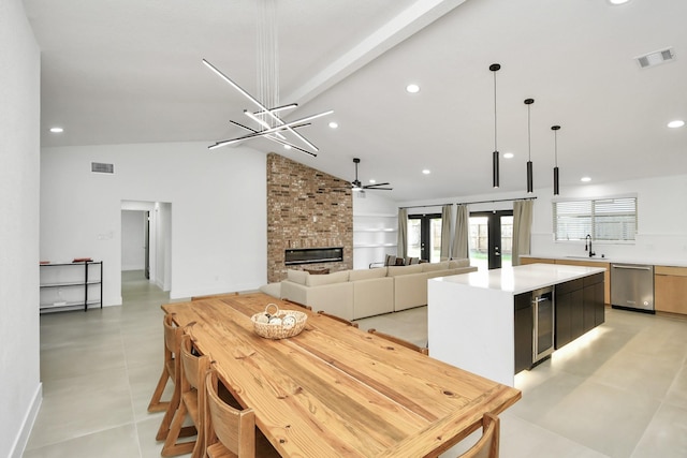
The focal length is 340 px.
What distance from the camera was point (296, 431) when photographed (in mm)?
1100

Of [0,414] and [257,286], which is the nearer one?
[0,414]

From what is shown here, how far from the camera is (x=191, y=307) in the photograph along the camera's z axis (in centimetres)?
291

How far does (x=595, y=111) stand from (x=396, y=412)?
4.69 meters

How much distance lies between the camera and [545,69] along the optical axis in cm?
351

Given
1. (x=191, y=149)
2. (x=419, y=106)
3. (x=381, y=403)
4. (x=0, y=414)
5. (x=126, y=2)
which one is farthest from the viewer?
(x=191, y=149)

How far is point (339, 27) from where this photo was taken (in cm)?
311

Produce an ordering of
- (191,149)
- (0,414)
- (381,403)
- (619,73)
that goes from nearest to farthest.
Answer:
1. (381,403)
2. (0,414)
3. (619,73)
4. (191,149)

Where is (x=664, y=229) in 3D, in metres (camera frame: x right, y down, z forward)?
(5.54, 0.00, 5.81)

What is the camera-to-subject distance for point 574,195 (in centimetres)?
695

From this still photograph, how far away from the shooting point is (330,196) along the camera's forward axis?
9.31 m

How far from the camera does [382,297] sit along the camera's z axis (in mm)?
5566

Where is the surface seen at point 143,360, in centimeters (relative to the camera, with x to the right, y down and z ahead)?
(-220, 145, 370)

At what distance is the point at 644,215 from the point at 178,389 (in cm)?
765

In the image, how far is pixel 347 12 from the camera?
2.86m

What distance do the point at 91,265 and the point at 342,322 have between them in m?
6.05

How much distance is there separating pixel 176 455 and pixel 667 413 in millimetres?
3594

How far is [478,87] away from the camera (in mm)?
4039

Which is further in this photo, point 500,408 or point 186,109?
point 186,109

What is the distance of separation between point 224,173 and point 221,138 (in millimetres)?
788

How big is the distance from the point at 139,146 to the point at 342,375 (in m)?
6.98

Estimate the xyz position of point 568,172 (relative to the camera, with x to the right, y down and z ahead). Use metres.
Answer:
(4.13, -1.05, 6.20)

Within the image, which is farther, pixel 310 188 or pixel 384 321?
pixel 310 188
